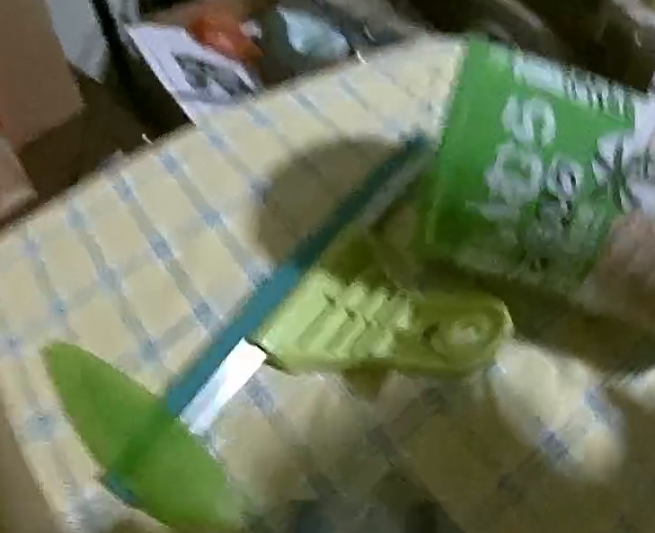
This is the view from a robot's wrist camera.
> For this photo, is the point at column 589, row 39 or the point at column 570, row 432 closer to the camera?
the point at column 570, row 432
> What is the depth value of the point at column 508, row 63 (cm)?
19.1 cm
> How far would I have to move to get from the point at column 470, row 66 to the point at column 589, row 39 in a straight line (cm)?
36.3 cm
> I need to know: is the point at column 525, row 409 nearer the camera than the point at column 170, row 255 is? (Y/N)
Y
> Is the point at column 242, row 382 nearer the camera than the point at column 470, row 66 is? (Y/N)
N
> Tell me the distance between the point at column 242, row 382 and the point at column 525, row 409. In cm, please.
11.9 cm
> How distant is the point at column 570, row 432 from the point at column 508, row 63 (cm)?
15.1 cm
